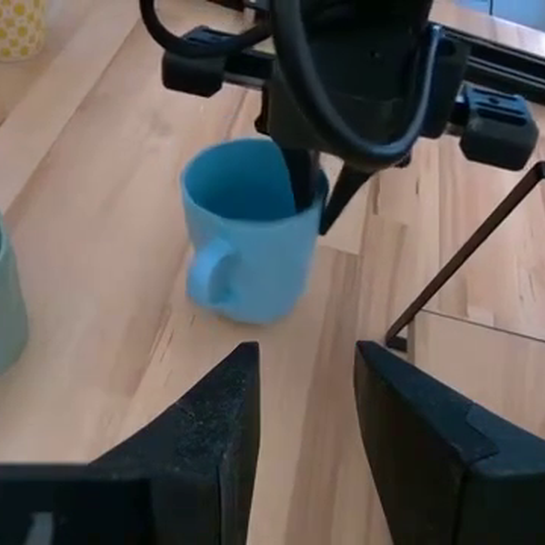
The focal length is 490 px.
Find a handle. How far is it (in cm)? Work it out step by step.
Pixel: (211, 264)
Endpoints: (205, 304), (214, 240)
Span in the image = sqrt((214 - 205)^2 + (304 - 240)^2) = 65 px
Real span: about 3.7 cm
Distance from the camera = focal length * real span / span in the image = 490 * 3.7 / 65 = 27.9 cm
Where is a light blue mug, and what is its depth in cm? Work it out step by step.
Pixel: (255, 239)
Endpoints: (189, 231), (317, 231)
Span in the image = 317 - 189 = 128 px
Real span: about 7.6 cm
Distance from the camera = focal length * real span / span in the image = 490 * 7.6 / 128 = 29.1 cm
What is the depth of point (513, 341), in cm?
33.7
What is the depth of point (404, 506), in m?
0.078
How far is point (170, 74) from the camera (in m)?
0.240
